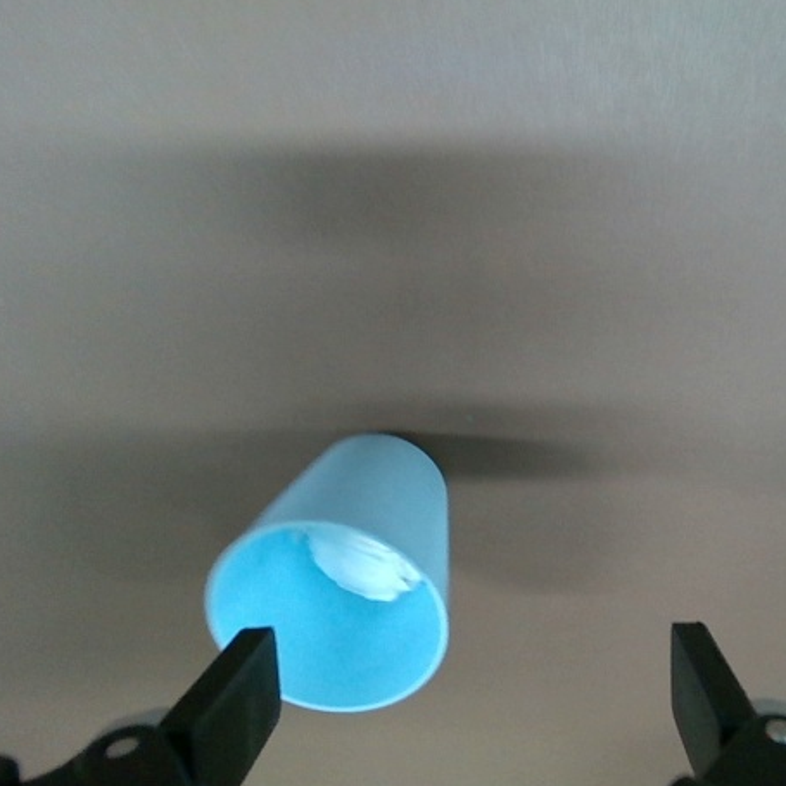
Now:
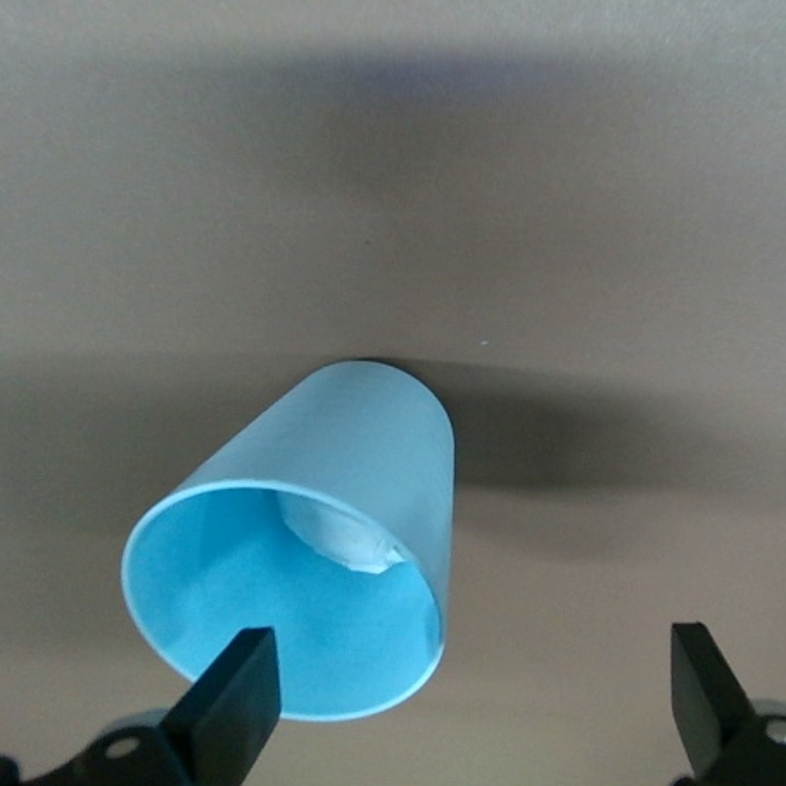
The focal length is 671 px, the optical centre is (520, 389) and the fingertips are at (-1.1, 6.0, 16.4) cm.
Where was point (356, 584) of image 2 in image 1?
[374, 610]
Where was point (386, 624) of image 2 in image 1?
[399, 637]
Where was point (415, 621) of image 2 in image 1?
[424, 631]
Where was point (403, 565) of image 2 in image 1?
[411, 592]
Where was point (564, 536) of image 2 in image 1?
[546, 570]
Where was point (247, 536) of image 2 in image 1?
[286, 577]
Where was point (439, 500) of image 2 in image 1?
[439, 539]
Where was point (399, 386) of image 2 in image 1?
[405, 451]
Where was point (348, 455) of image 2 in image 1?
[364, 498]
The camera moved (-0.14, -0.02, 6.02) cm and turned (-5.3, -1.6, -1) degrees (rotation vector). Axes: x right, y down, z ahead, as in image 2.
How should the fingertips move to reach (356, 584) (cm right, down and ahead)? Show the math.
Same point in image 1: (374, 610)
Lens distortion: small
With the camera's turn undone = (374, 610) rotated by (5.3, 1.6, 1) degrees = (394, 540)
Parallax in y = 540 - 584 = -44 px
Pixels from centre = 540 - 389 = 151 px
Depth = (focal length · move down - pixels from centre · move ahead) / parallax = (671 · (-0.02) - 151 · 6.02) / (-44) = (-13.42 - 909.02) / (-44) = -922.44 / (-44) = 21.0 cm
Right of the camera = (x - centre x) · depth / focal length = (356 - 520) · 21.0 / 671 = -5.1 cm
Down from the camera = (y - centre y) · depth / focal length = (584 - 389) · 21.0 / 671 = 6.1 cm
Offset = (right, down, depth) - fingertips = (-5.1, 6.1, 21.0) - (-1.1, 6.0, 16.4) = (-4.0, 0.1, 4.6) cm
Between the fingers? no
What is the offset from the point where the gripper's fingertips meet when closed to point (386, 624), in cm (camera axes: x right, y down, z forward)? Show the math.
Same point in image 1: (399, 637)
Lens distortion: small
With the camera's turn undone = (399, 637) rotated by (5.3, 1.6, 1) degrees = (418, 566)
Parallax in y = 566 - 624 = -58 px
Pixels from centre = 566 - 389 = 177 px
Depth = (focal length · move down - pixels from centre · move ahead) / parallax = (671 · (-0.02) - 177 · 6.02) / (-58) = (-13.42 - 1065.54) / (-58) = -1078.96 / (-58) = 18.6 cm
Right of the camera = (x - centre x) · depth / focal length = (386 - 520) · 18.6 / 671 = -3.7 cm
Down from the camera = (y - centre y) · depth / focal length = (624 - 389) · 18.6 / 671 = 6.5 cm
Offset = (right, down, depth) - fingertips = (-3.7, 6.5, 18.6) - (-1.1, 6.0, 16.4) = (-2.6, 0.5, 2.2) cm
Between the fingers? no
